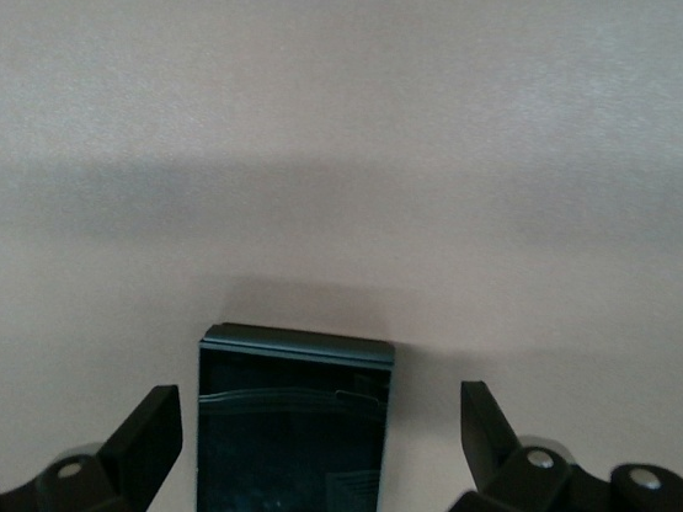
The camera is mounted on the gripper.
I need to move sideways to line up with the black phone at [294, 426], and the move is 1.0 cm left.
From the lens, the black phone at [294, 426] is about 17.0 cm away.
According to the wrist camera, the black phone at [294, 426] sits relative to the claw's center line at 1.5 cm down.
